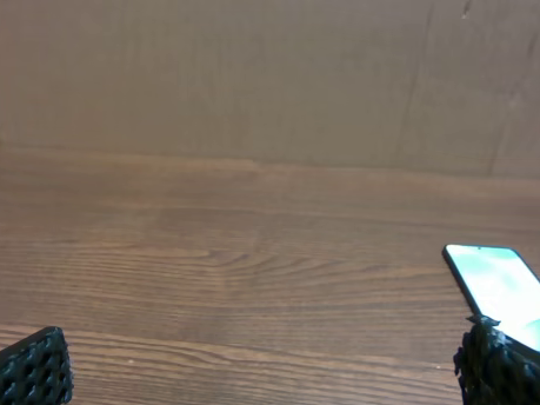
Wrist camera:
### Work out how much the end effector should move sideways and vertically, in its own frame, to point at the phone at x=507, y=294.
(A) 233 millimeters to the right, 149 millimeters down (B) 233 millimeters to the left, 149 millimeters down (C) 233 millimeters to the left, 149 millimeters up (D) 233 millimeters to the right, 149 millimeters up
A

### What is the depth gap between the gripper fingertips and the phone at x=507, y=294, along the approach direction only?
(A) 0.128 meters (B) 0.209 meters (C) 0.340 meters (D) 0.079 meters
B

